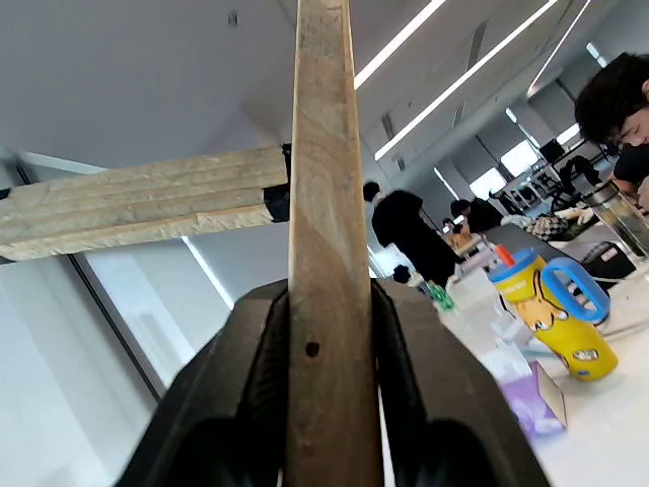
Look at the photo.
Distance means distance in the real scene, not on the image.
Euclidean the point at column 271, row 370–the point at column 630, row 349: 63.2 cm.
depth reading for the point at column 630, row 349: 47.1 cm.
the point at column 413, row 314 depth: 7.4 cm.
